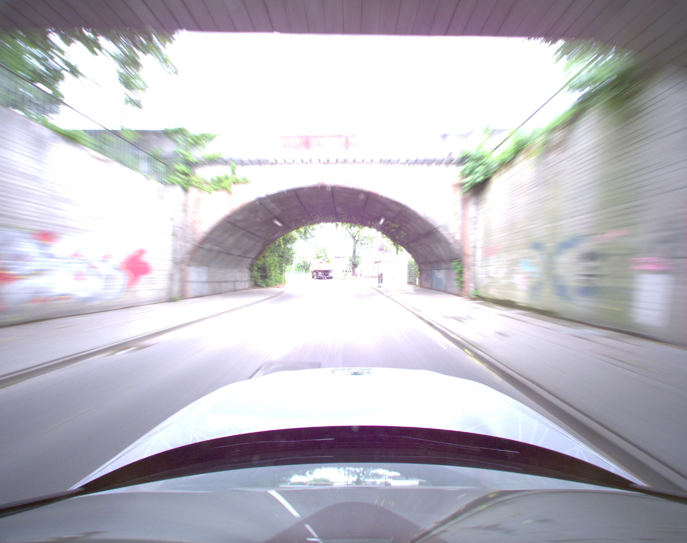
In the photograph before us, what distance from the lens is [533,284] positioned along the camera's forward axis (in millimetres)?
8165

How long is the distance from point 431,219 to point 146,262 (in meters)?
12.8

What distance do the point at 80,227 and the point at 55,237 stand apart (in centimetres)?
82

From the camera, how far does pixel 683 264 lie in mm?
4462

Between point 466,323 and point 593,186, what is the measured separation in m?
4.44

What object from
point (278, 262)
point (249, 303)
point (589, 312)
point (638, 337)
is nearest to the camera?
point (638, 337)

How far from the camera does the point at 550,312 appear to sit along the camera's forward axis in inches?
290

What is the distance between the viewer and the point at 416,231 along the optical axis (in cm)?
1509

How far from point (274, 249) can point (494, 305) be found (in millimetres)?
20448

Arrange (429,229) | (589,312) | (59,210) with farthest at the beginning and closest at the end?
1. (429,229)
2. (59,210)
3. (589,312)

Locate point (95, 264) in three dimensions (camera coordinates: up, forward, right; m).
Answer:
(0.18, 8.63, -8.48)

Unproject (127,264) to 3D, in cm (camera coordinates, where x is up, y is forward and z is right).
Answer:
(22, 986, -848)

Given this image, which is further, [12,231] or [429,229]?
[429,229]

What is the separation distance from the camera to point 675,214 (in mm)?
4611

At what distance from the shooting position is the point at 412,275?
2458 centimetres

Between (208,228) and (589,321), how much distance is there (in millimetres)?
14721

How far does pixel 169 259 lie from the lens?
479 inches

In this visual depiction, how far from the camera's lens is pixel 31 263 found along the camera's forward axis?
6.92 meters

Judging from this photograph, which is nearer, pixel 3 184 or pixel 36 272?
pixel 3 184

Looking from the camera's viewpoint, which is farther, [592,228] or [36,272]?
[36,272]

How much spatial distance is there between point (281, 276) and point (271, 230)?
1128 centimetres

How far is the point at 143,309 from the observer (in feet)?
32.6

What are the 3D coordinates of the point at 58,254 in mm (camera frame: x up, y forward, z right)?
(449, 7537, -8491)
